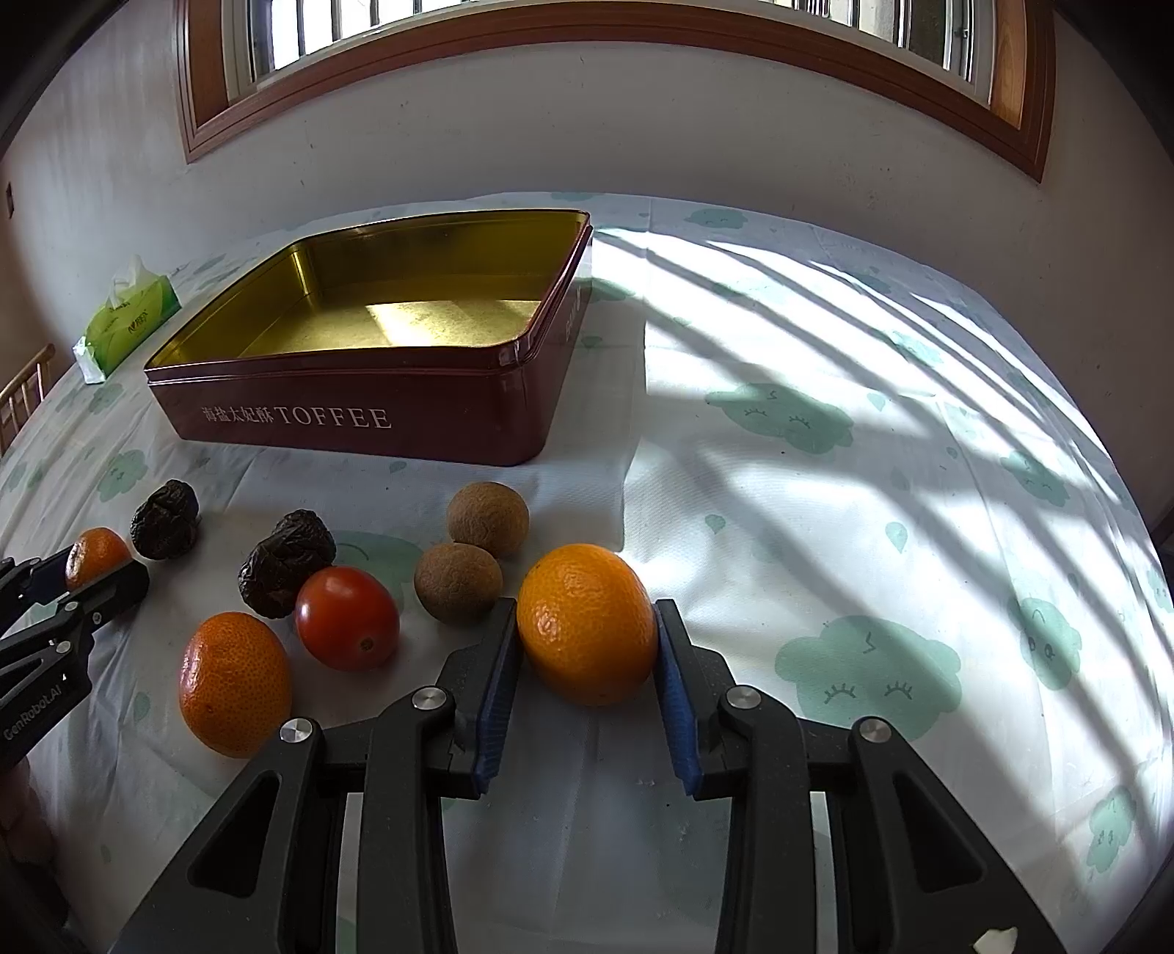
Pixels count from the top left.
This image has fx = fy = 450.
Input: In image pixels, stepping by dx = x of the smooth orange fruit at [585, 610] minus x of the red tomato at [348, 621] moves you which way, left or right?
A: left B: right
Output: B
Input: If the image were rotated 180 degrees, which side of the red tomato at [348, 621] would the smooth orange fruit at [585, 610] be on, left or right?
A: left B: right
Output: A
